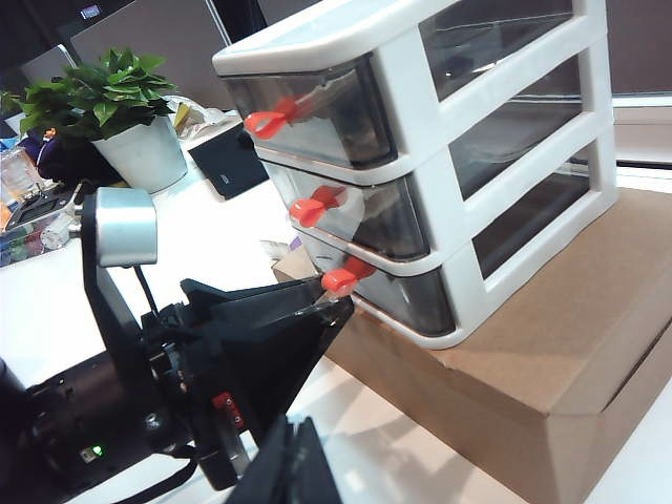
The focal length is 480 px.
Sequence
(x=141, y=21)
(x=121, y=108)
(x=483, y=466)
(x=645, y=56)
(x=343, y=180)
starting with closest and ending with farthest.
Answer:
(x=343, y=180)
(x=483, y=466)
(x=645, y=56)
(x=121, y=108)
(x=141, y=21)

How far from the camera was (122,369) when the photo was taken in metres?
0.212

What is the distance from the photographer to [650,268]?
23.9 centimetres

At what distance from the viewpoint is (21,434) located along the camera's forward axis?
0.699 ft

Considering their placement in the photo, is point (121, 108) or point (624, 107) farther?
point (121, 108)

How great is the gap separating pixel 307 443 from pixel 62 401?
18.5 cm

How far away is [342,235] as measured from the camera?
259mm

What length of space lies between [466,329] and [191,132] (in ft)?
3.957

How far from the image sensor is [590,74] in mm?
243

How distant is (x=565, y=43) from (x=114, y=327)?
0.791ft

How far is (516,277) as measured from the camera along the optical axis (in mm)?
253

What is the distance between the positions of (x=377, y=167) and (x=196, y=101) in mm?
1390

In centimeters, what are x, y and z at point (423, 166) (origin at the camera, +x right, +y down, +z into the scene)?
(3.4, -3.5, 19.7)

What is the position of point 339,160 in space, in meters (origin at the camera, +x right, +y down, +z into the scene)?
(-0.001, -0.040, 0.210)

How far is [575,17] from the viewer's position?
229mm

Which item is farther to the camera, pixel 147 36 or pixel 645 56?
pixel 147 36

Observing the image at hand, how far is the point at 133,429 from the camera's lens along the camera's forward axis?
219 millimetres

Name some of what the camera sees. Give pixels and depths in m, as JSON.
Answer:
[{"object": "potted plant", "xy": [106, 117], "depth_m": 0.842}, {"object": "lowest handle", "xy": [338, 279], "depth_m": 0.272}]
